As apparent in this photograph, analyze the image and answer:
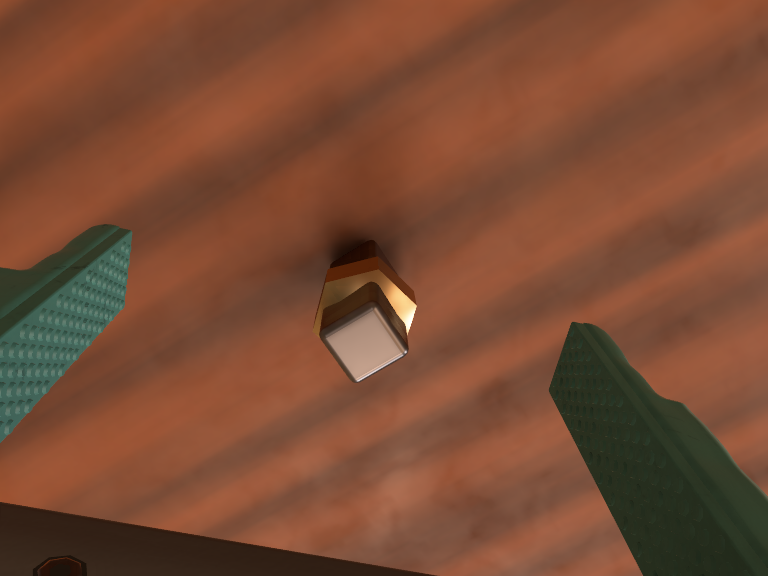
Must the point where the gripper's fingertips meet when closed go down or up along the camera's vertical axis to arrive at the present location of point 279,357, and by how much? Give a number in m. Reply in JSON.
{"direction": "down", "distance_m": 0.025}

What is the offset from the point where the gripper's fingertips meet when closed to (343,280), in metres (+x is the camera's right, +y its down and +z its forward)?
(-0.005, -0.010, 0.049)

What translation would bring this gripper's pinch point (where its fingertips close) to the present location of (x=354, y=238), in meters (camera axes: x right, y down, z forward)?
(-0.003, -0.029, 0.102)

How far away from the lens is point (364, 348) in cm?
24.0

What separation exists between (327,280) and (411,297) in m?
0.03

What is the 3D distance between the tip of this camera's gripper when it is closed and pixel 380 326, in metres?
0.03

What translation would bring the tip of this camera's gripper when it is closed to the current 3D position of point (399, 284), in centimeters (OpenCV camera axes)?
(1.6, -0.9, 5.7)

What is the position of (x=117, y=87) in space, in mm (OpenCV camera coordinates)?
(-108, -81, 287)

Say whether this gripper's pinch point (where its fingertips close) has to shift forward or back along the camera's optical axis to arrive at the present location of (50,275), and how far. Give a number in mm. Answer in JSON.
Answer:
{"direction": "back", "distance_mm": 53}

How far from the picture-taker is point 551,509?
361mm

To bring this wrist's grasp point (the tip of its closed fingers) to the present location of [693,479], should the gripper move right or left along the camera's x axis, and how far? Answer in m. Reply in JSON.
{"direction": "right", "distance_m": 0.069}

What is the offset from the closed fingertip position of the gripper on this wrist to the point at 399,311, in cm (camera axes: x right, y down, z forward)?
(1.6, 0.1, 5.0)

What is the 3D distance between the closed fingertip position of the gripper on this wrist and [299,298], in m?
0.12

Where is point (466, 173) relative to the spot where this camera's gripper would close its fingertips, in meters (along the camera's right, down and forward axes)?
(0.045, -0.056, 0.094)

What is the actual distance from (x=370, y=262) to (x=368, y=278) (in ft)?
0.04

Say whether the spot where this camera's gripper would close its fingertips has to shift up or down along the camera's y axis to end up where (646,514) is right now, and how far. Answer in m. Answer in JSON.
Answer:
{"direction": "down", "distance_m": 0.039}

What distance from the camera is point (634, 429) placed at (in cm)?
15.8

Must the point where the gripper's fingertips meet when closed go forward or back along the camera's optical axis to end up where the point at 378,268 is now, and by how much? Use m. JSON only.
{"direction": "forward", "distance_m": 0.049}

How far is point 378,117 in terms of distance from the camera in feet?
0.96

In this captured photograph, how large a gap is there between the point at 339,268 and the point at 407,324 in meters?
0.03
